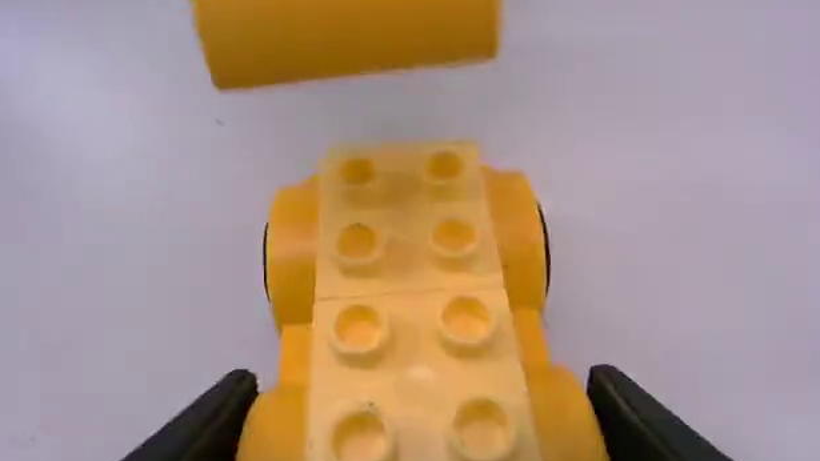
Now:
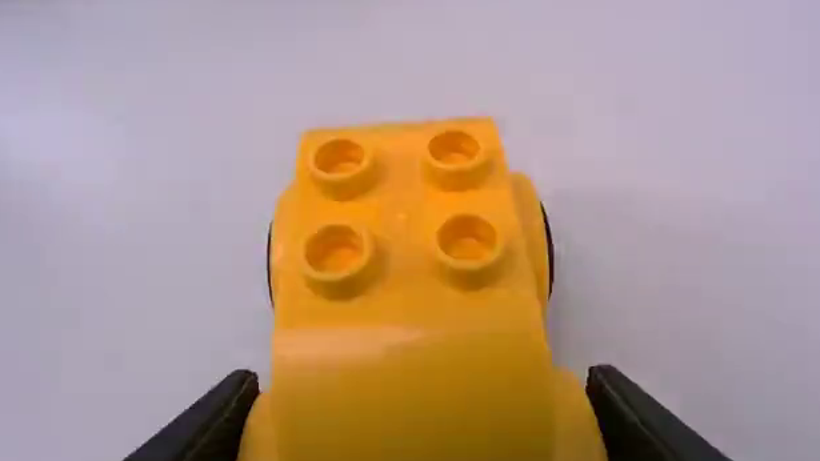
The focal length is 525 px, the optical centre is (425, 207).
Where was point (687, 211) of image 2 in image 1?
out of view
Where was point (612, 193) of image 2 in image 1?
[777, 342]
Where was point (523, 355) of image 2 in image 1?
moved
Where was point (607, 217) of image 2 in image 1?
[771, 370]
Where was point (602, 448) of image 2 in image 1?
on the gripper
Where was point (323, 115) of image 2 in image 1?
hidden
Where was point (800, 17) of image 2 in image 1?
out of view
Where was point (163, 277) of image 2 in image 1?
[220, 310]
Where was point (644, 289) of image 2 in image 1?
out of view
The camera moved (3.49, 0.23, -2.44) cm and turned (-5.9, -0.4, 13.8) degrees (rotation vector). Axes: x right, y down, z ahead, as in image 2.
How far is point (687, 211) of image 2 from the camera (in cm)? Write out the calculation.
Match in image 1: out of view, so can't triangulate
Depth by eye ~ 14.1 cm
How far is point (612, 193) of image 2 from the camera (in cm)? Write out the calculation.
Match in image 1: (777, 342)
Lens distortion: small
With the camera's turn undone = (777, 342) rotated by (5.9, 0.4, -13.8) degrees = (793, 200)
Disparity in x = 793 - 612 = 181 px
Pixels from centre = 793 - 425 = 368 px
Depth = (focal length * move right - pixels from centre * move ahead) / disparity = (525 * 3.49 - 368 * (-2.44)) / 181 = (1832.25 - (-897.92)) / 181 = 2730.17 / 181 = 15.1 cm
